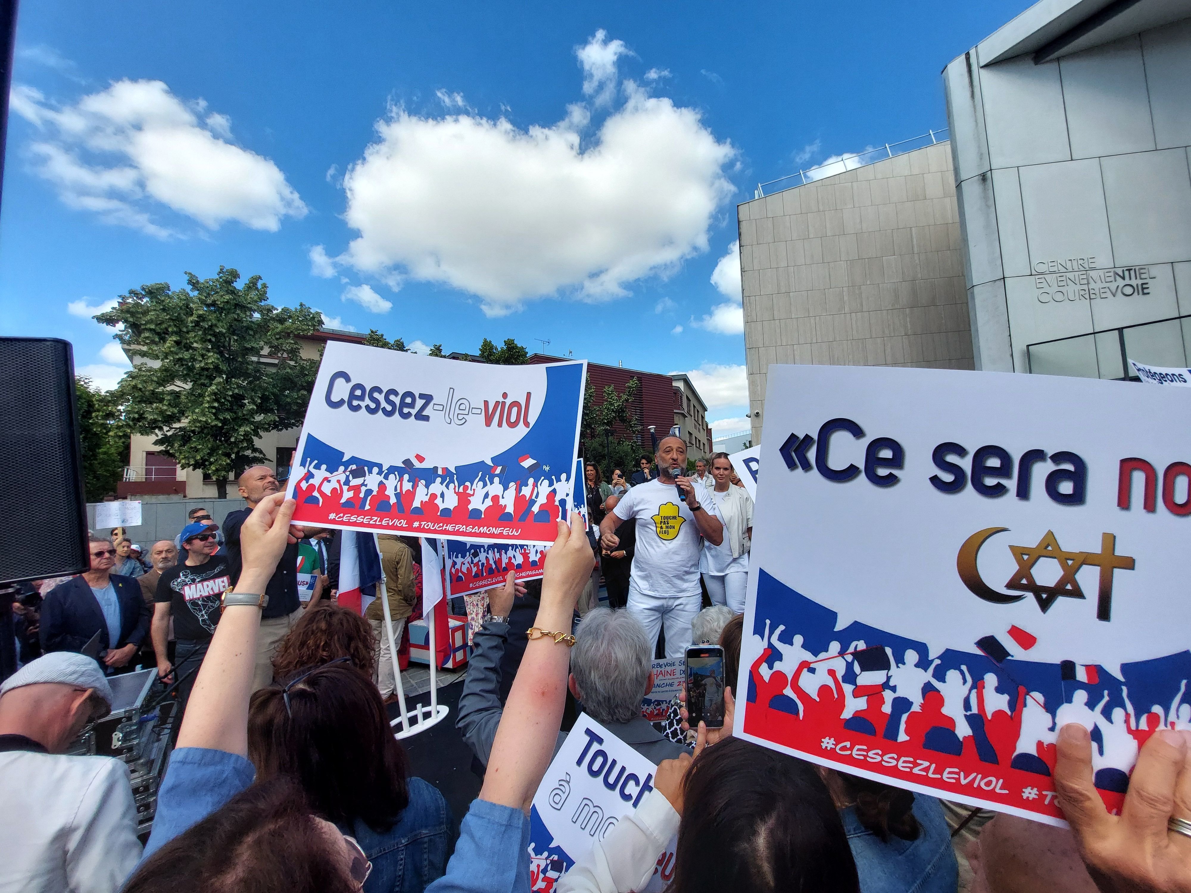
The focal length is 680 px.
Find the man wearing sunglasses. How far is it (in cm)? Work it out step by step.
Position in the image: (188, 606)
Endpoints: (179, 713), (205, 521)
Apparent size = √((205 - 179)² + (713 - 521)²) = 194 px
Real size ≈ 94.7 cm
Distance = focal length · real size / apparent size = 680 · 94.7 / 194 = 331.9 cm
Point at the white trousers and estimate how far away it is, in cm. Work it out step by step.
Position in the image: (665, 615)
Endpoints: (629, 592), (690, 636)
Apparent size = √((690 - 629)² + (636 - 592)²) = 75 px
Real size ≈ 36.9 cm
Distance = focal length · real size / apparent size = 680 · 36.9 / 75 = 334.6 cm
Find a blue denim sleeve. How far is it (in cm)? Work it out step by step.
Position in the image: (196, 791)
Endpoints: (141, 859), (237, 754)
Apparent size = √((237 - 141)² + (859 - 754)²) = 142 px
Real size ≈ 22.8 cm
Distance = focal length · real size / apparent size = 680 · 22.8 / 142 = 109.2 cm
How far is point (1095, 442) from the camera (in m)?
1.022
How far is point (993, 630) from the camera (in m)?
1.050
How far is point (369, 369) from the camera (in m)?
2.093
